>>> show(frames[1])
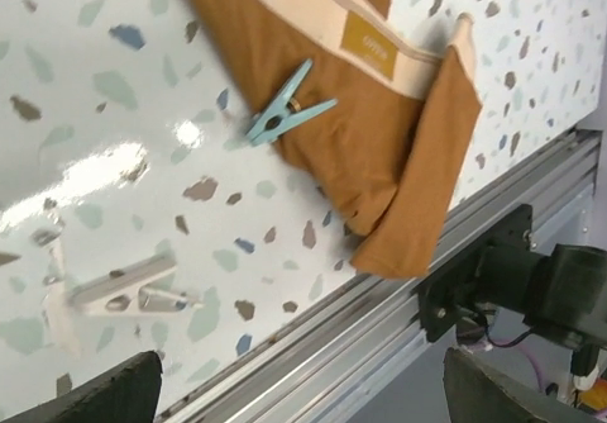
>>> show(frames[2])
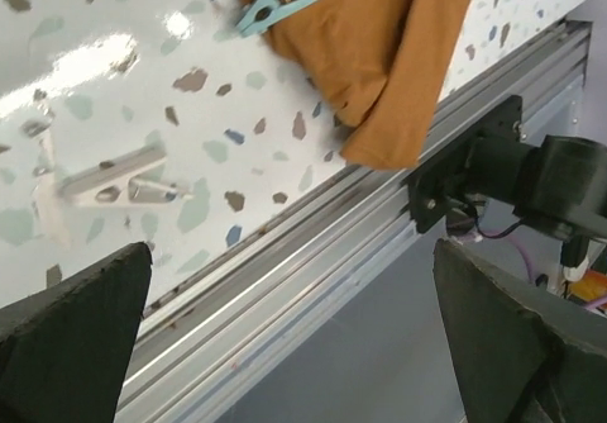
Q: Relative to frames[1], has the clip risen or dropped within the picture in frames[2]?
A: Risen.
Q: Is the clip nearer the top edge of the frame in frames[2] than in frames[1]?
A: Yes.
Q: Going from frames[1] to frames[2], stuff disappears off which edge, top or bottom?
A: Top.
